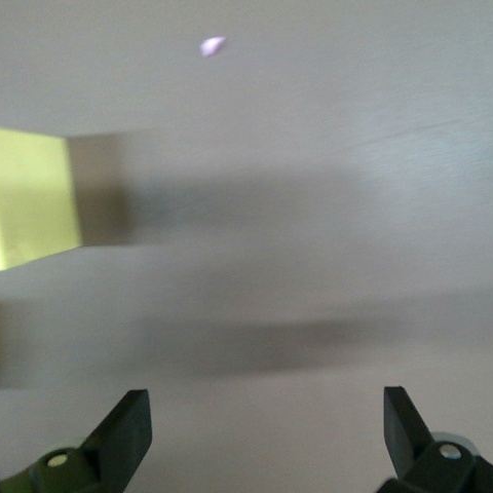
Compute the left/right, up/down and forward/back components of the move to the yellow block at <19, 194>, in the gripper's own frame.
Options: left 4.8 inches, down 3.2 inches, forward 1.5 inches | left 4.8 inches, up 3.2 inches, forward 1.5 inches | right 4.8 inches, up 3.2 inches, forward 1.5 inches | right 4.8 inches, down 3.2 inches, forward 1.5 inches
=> left 4.8 inches, up 3.2 inches, forward 1.5 inches
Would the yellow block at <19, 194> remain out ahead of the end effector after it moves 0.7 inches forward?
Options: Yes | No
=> Yes
